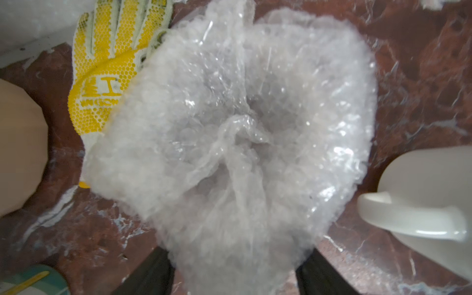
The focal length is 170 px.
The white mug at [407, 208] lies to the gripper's right.
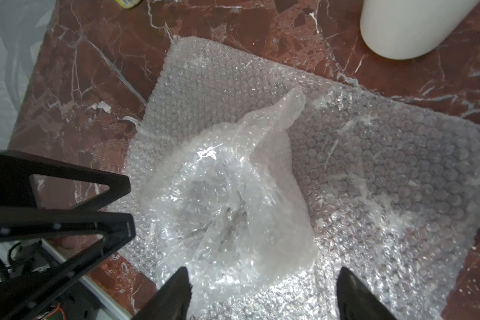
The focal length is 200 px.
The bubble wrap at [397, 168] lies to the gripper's right.
